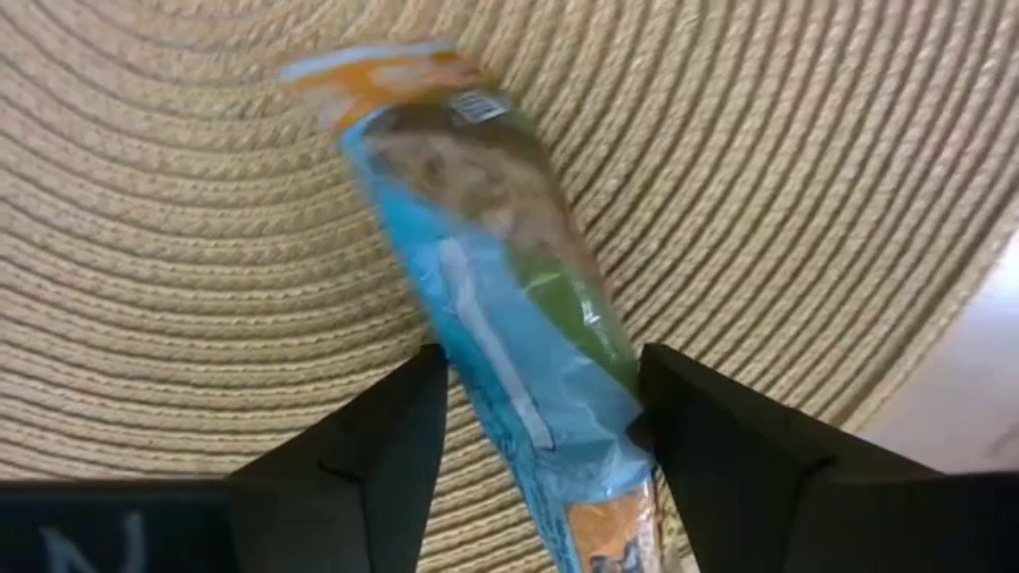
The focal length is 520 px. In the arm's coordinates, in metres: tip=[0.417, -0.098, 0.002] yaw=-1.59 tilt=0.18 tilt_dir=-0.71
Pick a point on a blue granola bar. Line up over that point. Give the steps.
Blue granola bar: pixel (502, 303)
Spot straight below the gripper: (556, 370)
Offset right in the image ≈ -0.013 m
Offset up in the image ≈ 0.019 m
Image right, in the arm's axes = (cos(yaw), sin(yaw)) = (cos(-1.59), sin(-1.59)) = (-0.019, -1.000)
Image up, in the arm's axes = (-sin(yaw), cos(yaw)) = (1.000, -0.019)
Move = offset right · image right + offset up · image up = -0.013 · (-0.019, -1.000) + 0.019 · (1.000, -0.019) = (0.019, 0.013) m
New position = tip + move = (0.417, -0.098) + (0.019, 0.013) = (0.436, -0.085) m
Distance to move = √(0.019² + 0.013²) = 0.023 m
Lined up already (within 0.02 m)? 0.023 ≥ 0.02, so no
